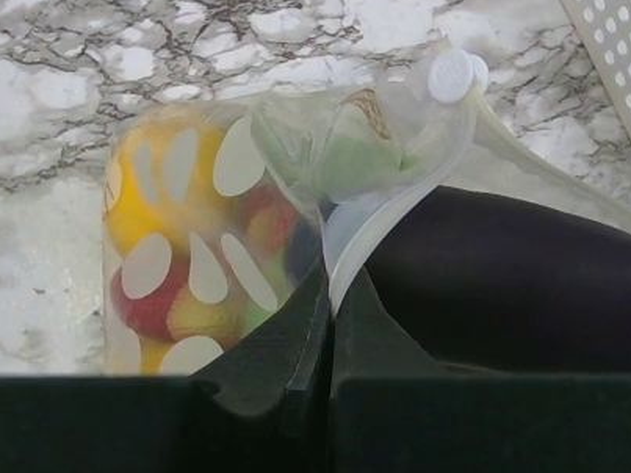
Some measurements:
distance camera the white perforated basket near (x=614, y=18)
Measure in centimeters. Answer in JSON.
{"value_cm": 33.0}
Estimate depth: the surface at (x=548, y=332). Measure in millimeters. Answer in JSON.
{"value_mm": 183}
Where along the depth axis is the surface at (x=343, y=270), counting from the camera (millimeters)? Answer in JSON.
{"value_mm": 135}
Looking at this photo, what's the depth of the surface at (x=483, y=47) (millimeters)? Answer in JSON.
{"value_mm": 375}
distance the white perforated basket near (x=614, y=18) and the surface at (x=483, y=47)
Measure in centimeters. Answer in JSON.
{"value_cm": 7.9}
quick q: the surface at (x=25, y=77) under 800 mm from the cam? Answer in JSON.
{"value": true}
